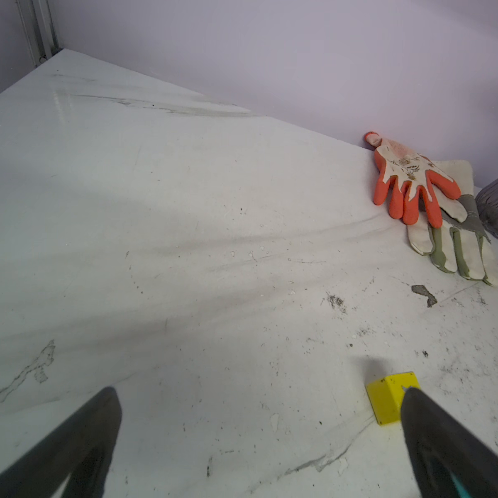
The left/right gap between the gripper fingers and the cube @ (387, 399) measures 98 mm right.
The forward offset of the cube @ (387, 399) from the gripper's fingertips along the gripper's pointing direction is 82 mm.
